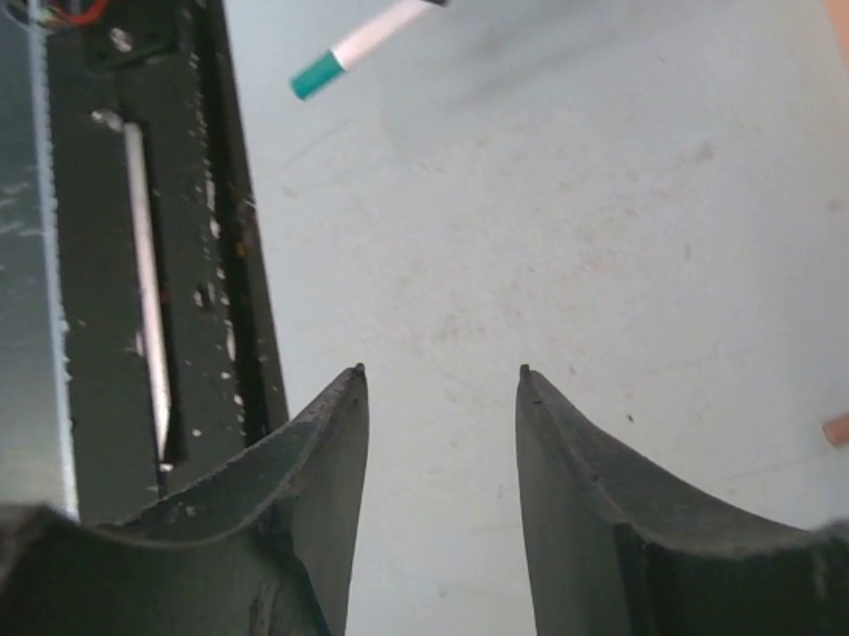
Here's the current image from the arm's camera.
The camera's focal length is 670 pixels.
(1) Along the approach direction, how far must the gripper still advance to reach the teal-capped marker @ (308, 86)?
Solution: Roughly 8.8 inches.
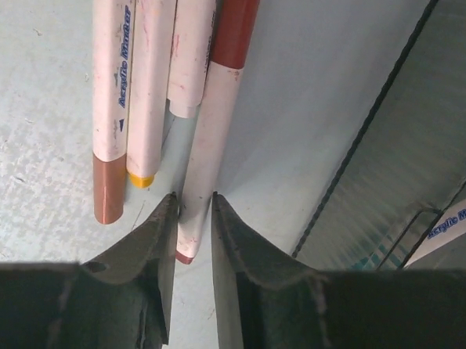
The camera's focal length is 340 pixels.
(2) Along the approach direction, how far must the gripper still advance to reach the marker @ (243, 10)?
Solution: Roughly 0.9 inches.
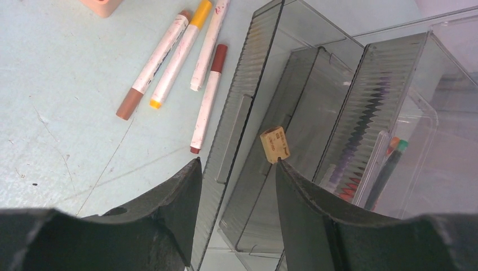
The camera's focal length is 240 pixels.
(3) Along the approach direction, how far must the gripper still advance to reach the marker @ (163, 87)?
Solution: Roughly 4.2 inches.
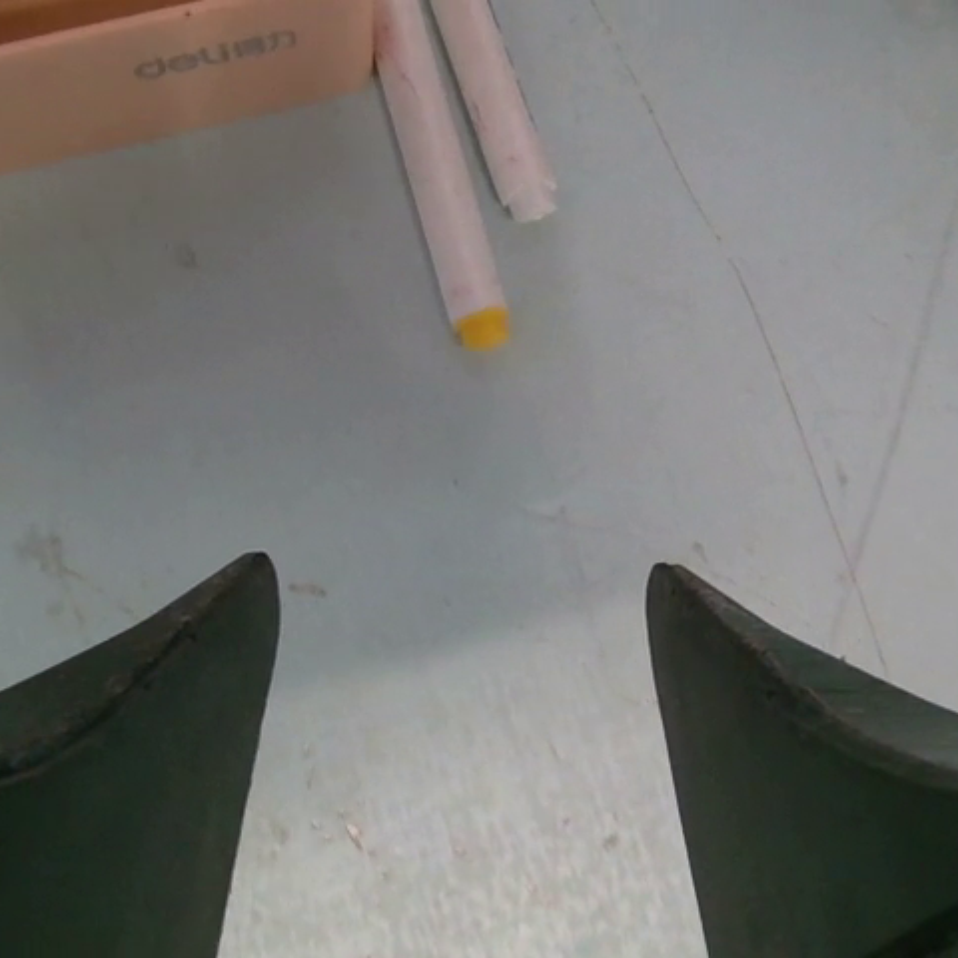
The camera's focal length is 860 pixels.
(4) Along the approach direction, how far must the gripper still advance to reach the white marker @ (434, 160)?
Solution: Roughly 3.7 inches.
